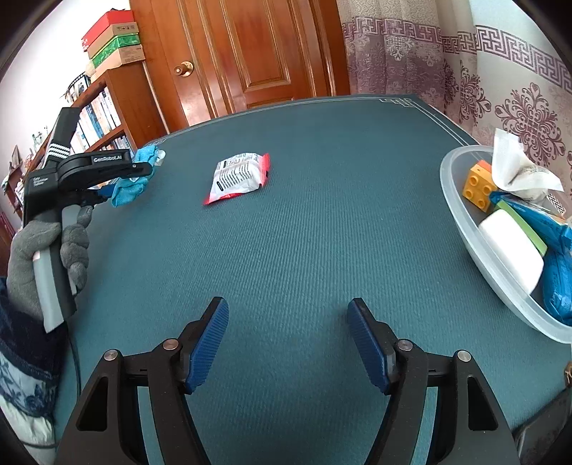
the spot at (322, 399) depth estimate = 3.7 inches
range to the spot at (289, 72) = 25.9 inches
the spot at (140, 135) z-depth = 26.4 inches
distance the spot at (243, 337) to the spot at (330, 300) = 2.3 inches
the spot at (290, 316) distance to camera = 5.1 inches
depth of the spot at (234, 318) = 5.3 inches
